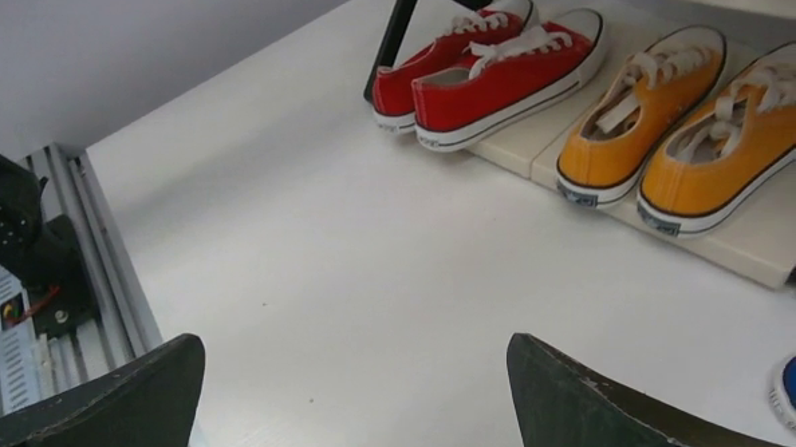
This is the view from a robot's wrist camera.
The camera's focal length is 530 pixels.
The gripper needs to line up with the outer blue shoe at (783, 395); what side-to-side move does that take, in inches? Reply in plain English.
Lining my fingers up with the outer blue shoe at (783, 395) takes a sideways move of 11.1 in to the right.

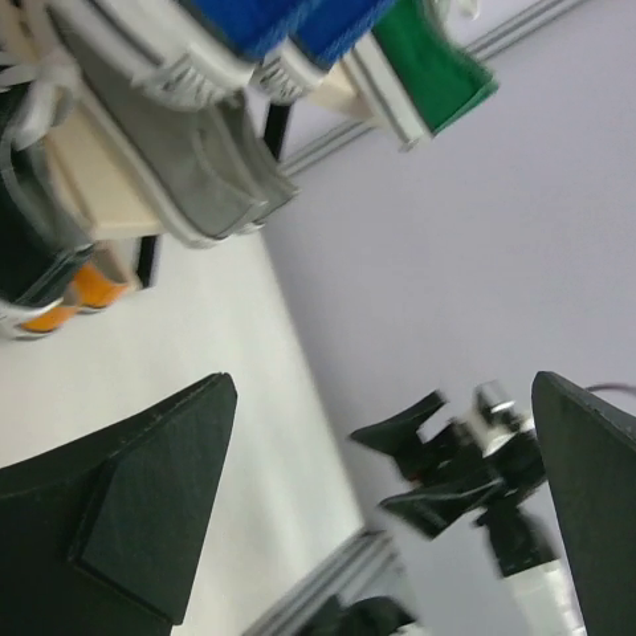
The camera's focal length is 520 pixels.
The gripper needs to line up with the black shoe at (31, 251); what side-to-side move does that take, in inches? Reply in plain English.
Lining my fingers up with the black shoe at (31, 251) takes a sideways move of 6.8 in to the left.

